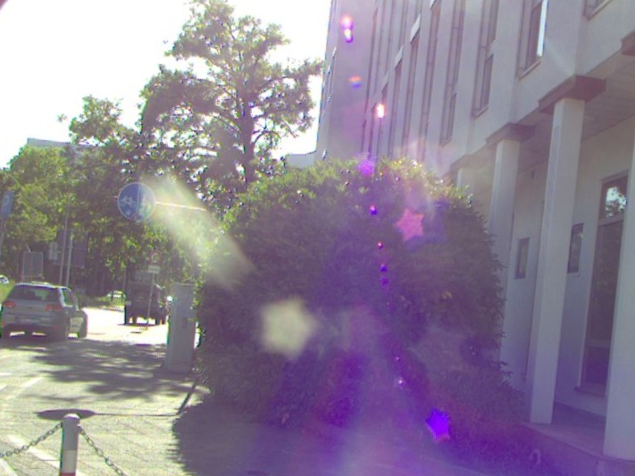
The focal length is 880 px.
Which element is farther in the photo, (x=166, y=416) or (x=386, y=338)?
(x=166, y=416)

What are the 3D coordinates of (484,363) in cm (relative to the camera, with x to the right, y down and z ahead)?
(197, 141, 1017)

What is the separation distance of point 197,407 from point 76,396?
171 centimetres

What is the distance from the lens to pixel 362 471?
26.6 feet

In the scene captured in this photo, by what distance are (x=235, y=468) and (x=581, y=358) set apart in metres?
5.60

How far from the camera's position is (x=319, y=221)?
990cm

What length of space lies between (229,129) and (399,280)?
77.7ft

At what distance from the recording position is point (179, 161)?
29.5 m

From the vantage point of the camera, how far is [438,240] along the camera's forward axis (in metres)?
9.67

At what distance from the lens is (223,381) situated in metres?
11.7

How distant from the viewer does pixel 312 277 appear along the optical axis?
9.49 m

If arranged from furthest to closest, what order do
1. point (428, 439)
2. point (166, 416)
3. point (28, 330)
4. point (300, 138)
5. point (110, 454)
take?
point (300, 138) > point (28, 330) > point (166, 416) > point (428, 439) > point (110, 454)

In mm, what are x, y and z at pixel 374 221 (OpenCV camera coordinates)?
(639, -170, 9662)

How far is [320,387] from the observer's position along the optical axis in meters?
9.42

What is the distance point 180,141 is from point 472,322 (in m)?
22.8

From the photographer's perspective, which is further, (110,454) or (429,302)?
(429,302)

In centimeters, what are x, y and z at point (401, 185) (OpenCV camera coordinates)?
(98, -57, 1019)

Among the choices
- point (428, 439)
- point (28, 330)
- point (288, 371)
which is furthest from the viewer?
point (28, 330)

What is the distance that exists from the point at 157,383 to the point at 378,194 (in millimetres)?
5808

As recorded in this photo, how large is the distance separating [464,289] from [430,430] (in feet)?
5.11

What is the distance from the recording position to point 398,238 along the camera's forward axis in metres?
9.64

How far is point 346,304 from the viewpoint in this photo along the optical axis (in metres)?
9.34
